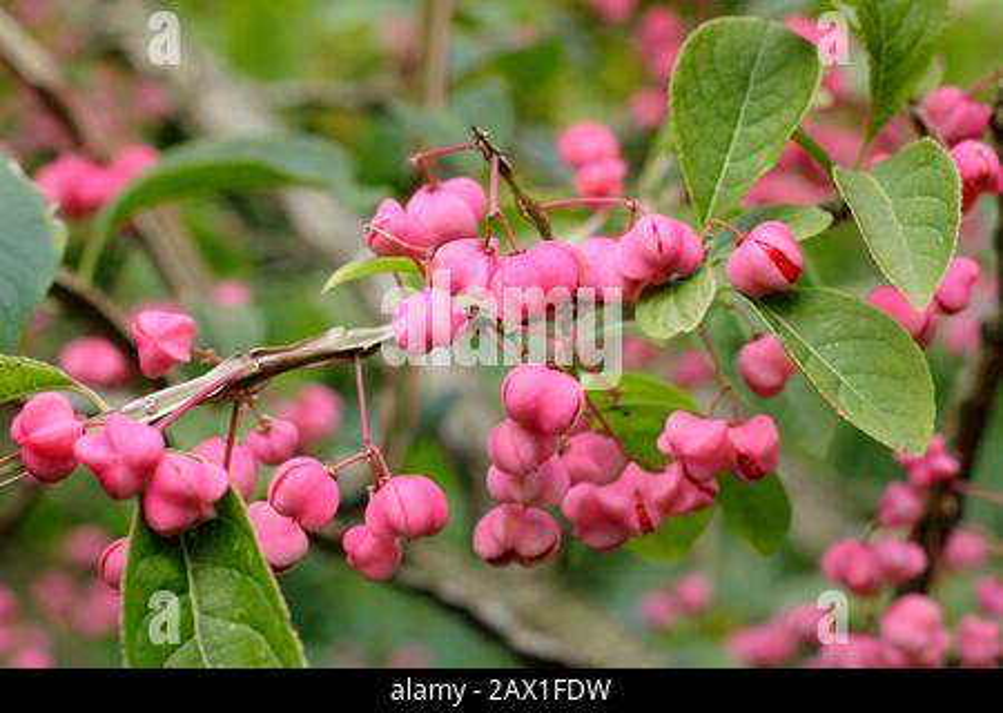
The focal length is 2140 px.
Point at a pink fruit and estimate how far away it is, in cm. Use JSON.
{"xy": [121, 455], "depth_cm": 29.3}
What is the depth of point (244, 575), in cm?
30.1
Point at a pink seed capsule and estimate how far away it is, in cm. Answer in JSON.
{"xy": [47, 437], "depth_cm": 30.0}
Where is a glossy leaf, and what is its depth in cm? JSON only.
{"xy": [736, 105], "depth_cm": 33.5}
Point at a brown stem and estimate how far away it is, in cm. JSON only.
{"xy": [513, 183], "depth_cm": 31.4}
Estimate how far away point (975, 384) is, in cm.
42.0
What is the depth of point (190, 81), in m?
0.657
